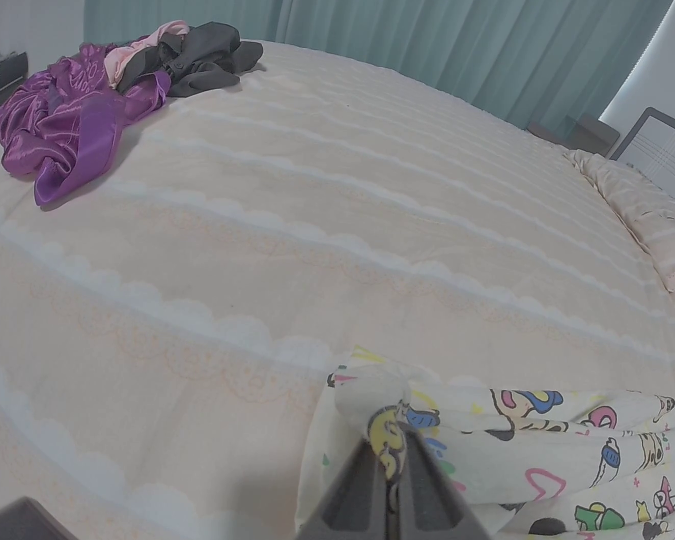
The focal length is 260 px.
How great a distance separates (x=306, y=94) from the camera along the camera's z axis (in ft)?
1.27

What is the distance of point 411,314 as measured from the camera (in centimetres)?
14.0

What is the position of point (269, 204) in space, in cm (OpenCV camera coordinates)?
(-4.8, -4.5, 18.2)

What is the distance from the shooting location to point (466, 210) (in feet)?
0.76

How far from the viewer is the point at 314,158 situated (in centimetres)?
23.8

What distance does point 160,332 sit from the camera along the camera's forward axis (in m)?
0.11

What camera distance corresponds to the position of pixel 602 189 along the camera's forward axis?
51.7cm

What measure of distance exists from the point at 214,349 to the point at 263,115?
11.19 inches

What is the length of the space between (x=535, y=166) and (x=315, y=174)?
1.790 feet

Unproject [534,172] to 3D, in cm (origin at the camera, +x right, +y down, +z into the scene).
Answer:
(38.7, -20.9, 42.6)

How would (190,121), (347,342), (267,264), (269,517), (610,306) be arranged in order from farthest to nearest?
1. (190,121)
2. (610,306)
3. (267,264)
4. (347,342)
5. (269,517)

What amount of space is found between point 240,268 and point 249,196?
6.7 cm

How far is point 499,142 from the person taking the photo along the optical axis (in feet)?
1.68

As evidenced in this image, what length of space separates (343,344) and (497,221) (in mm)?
209

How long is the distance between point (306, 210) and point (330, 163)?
0.08 metres

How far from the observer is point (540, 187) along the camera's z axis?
367 millimetres

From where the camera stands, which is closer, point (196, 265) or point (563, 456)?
point (563, 456)

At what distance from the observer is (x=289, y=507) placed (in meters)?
0.07

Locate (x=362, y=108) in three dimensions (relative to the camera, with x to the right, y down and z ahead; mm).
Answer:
(31, -259, 390)

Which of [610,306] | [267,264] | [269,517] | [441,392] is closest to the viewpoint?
[269,517]

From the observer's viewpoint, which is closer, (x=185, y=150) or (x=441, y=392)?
(x=441, y=392)

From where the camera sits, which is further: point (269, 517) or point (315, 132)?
point (315, 132)

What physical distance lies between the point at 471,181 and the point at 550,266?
5.53 inches
